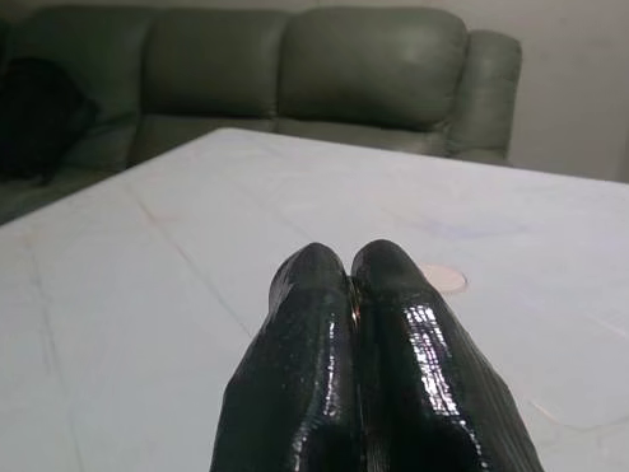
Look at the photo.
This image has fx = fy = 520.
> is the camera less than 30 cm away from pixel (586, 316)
No.
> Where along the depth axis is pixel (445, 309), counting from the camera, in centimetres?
7.3 cm or so.
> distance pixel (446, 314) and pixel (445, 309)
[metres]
Looks like 0.001 m.
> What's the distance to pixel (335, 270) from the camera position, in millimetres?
Depth: 87 mm.
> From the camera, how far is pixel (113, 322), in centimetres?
It's roughly 32.8 cm from the lens.
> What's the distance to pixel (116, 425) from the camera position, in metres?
It's roughly 0.249 m from the lens.
